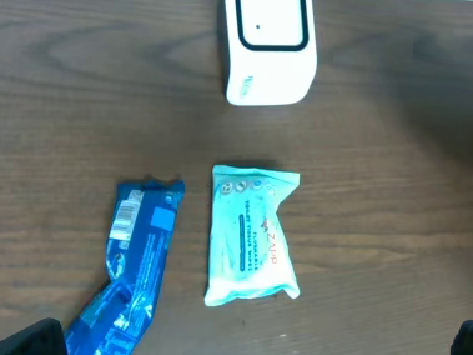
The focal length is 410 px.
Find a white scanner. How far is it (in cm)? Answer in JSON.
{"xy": [268, 44], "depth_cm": 38.5}
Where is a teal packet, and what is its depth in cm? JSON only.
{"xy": [251, 273], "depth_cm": 34.2}
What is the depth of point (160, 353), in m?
0.34
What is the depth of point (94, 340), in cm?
30.3
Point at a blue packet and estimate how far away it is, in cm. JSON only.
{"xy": [105, 334], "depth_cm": 30.5}
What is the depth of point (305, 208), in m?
0.41
